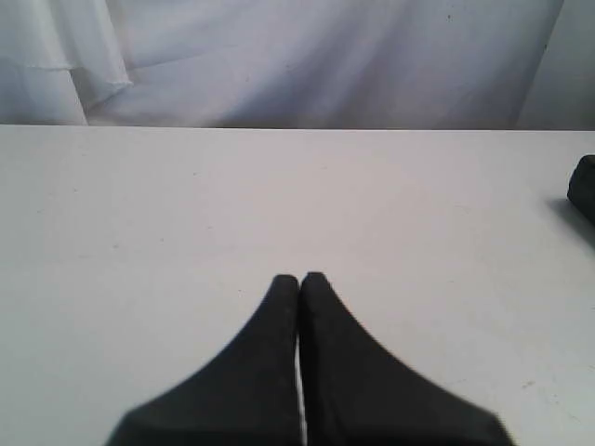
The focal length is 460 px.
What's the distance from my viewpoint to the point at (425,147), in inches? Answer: Estimated at 25.5 inches.
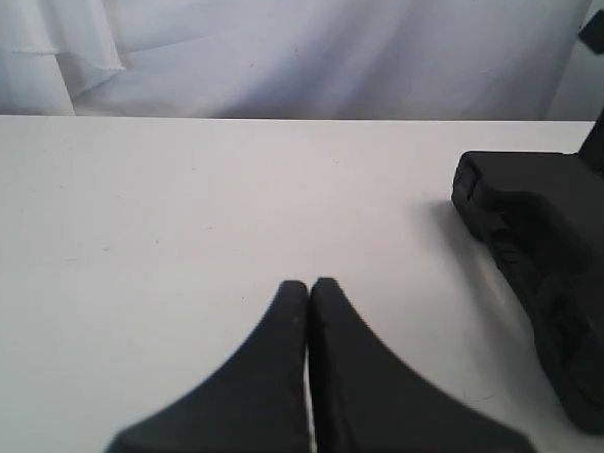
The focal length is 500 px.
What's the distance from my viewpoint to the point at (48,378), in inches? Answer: Estimated at 13.1 inches.
